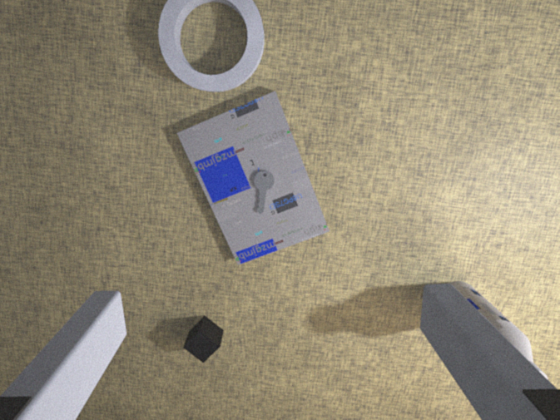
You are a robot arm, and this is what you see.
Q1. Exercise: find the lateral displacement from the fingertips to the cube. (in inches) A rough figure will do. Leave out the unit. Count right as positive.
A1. -3

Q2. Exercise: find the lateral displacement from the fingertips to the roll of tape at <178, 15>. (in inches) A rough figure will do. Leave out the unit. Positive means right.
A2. -4

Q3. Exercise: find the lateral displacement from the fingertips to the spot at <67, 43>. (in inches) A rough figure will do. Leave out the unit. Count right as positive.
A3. -9

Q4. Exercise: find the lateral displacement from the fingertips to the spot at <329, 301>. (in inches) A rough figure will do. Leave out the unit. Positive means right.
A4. 3

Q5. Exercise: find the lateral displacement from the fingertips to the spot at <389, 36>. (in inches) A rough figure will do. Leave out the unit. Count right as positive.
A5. 5

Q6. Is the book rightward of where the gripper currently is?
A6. no

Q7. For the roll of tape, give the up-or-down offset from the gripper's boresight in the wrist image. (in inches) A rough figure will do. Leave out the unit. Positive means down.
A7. -6

